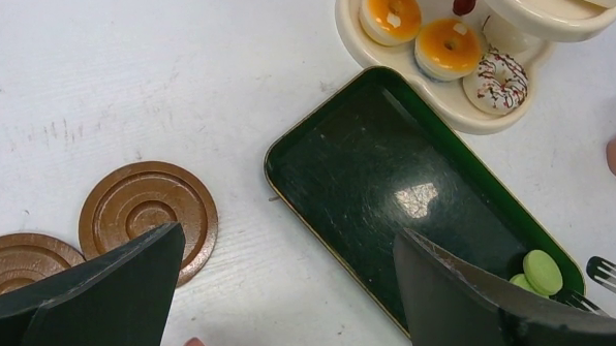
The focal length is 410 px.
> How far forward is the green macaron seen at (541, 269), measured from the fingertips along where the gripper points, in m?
0.112
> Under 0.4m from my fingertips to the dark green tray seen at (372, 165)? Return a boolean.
True
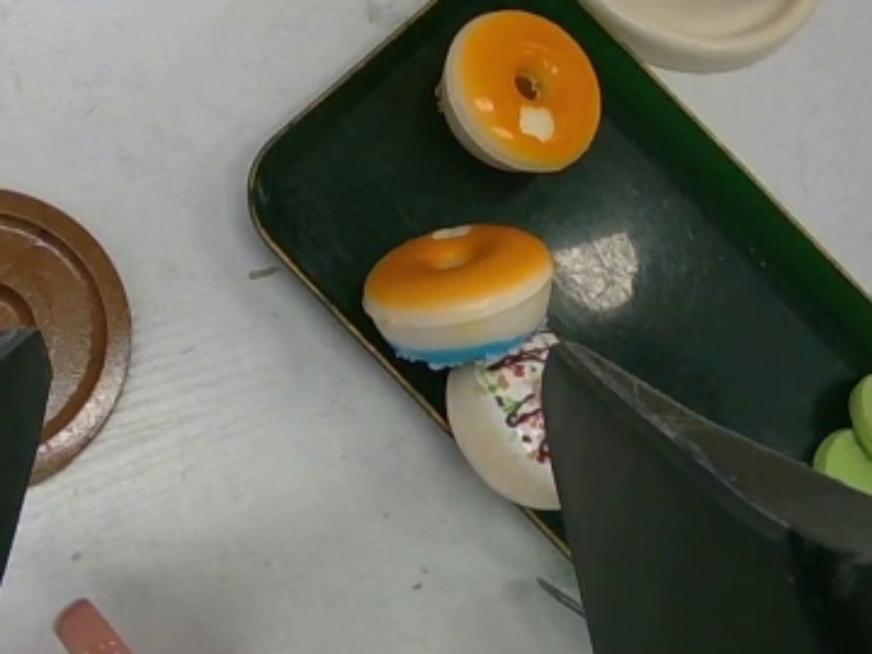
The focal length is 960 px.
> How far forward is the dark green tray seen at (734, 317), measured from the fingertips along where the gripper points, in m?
0.159
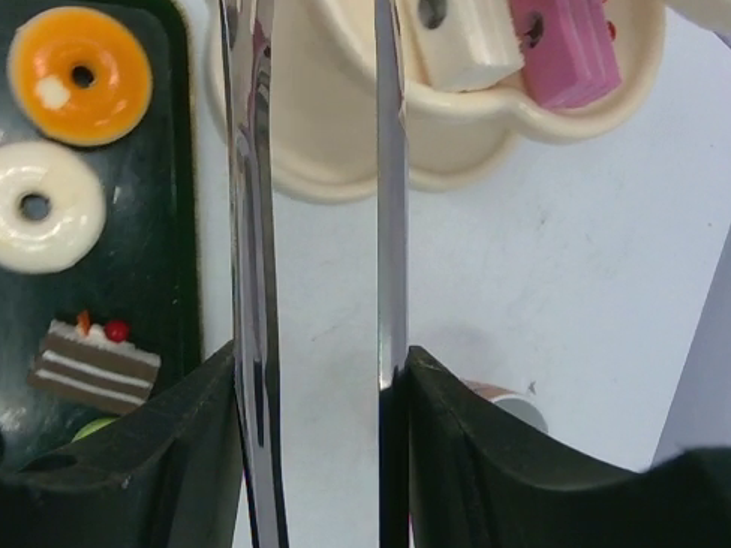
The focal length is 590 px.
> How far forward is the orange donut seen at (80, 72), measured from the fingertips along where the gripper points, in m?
0.204
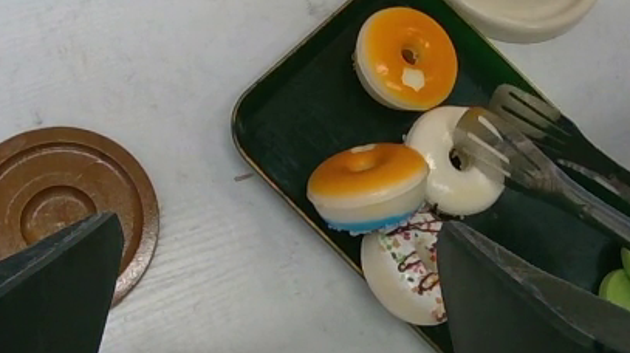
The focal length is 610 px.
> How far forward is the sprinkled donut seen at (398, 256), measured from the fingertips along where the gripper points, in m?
0.088
